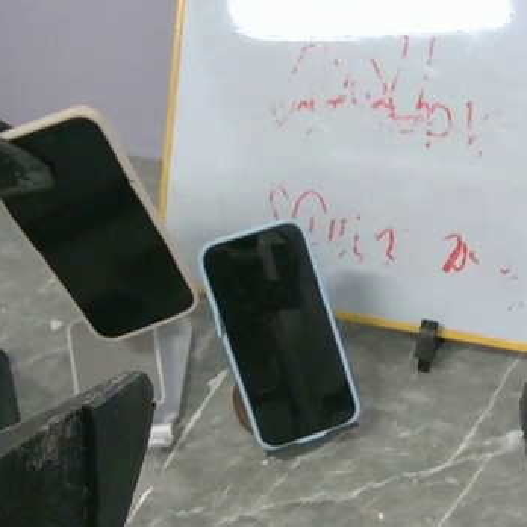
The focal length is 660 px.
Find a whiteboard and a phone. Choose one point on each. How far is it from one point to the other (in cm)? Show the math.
Whiteboard: pixel (386, 79), depth ≈ 50.4 cm
Phone: pixel (87, 221), depth ≈ 39.9 cm
Offset in the image plane ≈ 22.4 cm
Depth offset = 50.4 - 39.9 = 10.5 cm
Straight-line distance = √(offset in the image plane² + depth offset²) = √(22.4² + 10.5²) = 24.7 cm
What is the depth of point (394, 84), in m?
0.503
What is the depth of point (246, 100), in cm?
54.1
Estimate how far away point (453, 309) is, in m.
0.505
